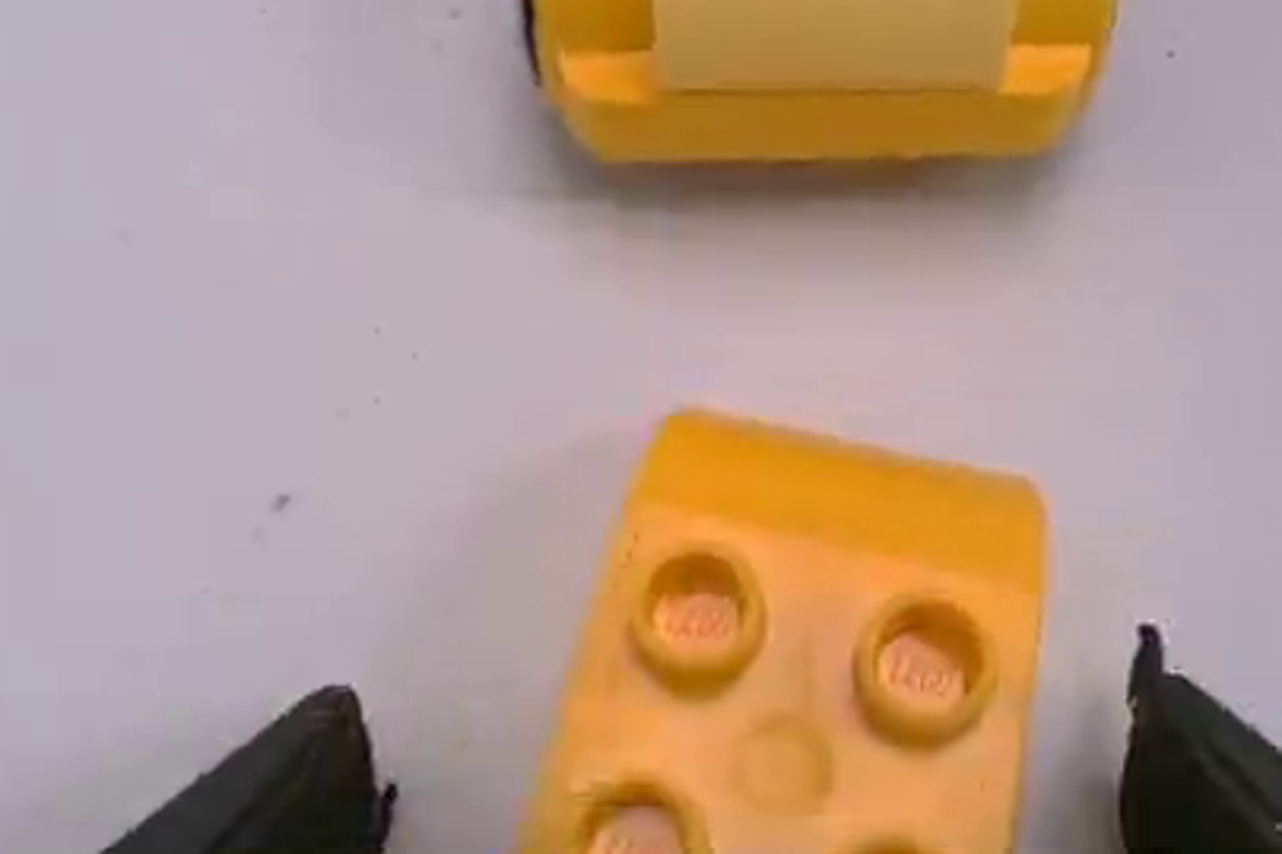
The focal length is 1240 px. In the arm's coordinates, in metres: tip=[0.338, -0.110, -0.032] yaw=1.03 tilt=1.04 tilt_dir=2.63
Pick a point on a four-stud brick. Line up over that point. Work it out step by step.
Four-stud brick: pixel (782, 760)
Where the gripper would land: (750, 750)
Gap right in the picture ~ 0.003 m
Gap up in the picture ~ -0.003 m
Picture right, in the arm's axes = (cos(yaw), sin(yaw)) = (cos(1.03), sin(1.03)) = (0.515, 0.857)
Picture up, in the arm's axes = (-sin(yaw), cos(yaw)) = (-0.857, 0.515)
Move = gap right * picture right + gap up * picture up = 0.003 * (0.515, 0.857) + (-0.003) * (-0.857, 0.515) = (0.004, 0.001) m
New position = tip + move = (0.338, -0.110) + (0.004, 0.001) = (0.342, -0.109) m
Distance to move = sqrt(0.004**2 + 0.001**2) = 0.004 m
Lined up to begin with (within 0.02 m)? 0.004 < 0.02, so yes
